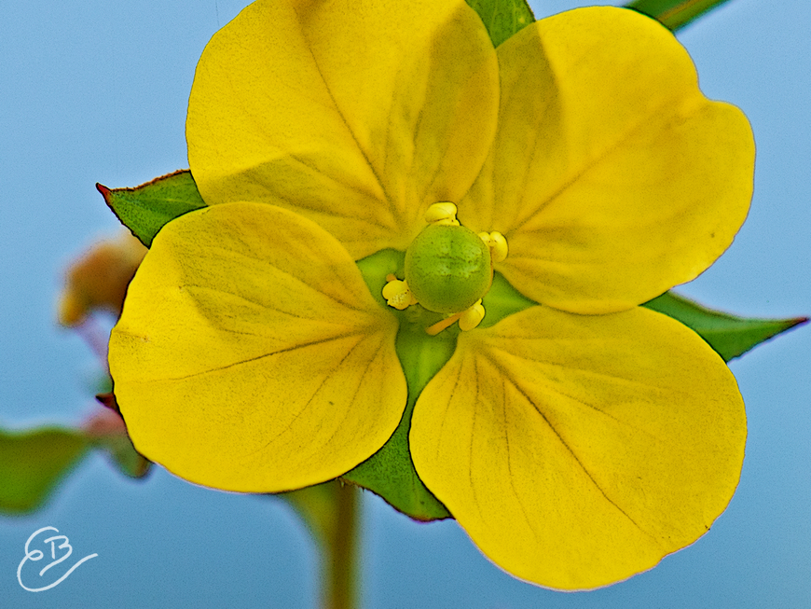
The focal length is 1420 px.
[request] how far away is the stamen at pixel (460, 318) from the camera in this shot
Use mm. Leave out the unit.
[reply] 49
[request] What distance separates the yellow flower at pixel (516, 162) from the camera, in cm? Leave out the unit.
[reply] 4.9
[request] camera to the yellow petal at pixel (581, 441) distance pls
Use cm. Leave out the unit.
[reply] 4.7
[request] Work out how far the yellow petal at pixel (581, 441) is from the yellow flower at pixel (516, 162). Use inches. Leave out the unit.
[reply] 0.4
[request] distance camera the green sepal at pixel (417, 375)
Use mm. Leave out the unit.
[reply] 50
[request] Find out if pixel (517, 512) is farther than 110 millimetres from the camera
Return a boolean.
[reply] false
